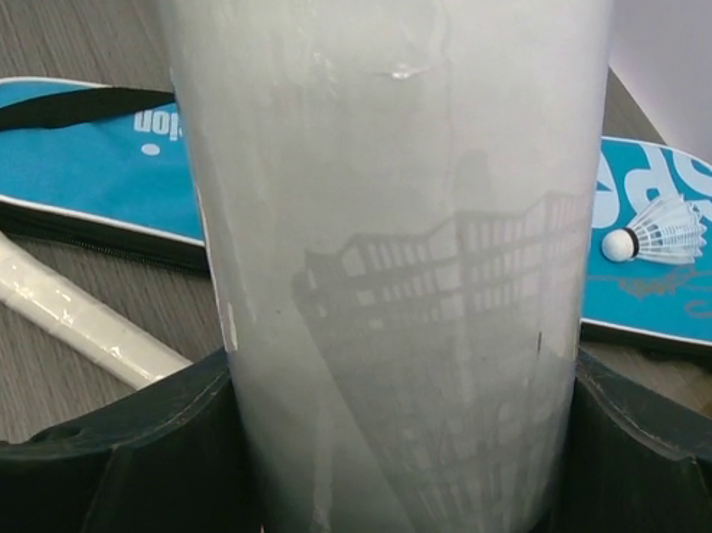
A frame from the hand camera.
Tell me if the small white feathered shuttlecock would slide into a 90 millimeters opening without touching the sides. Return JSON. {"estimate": true}
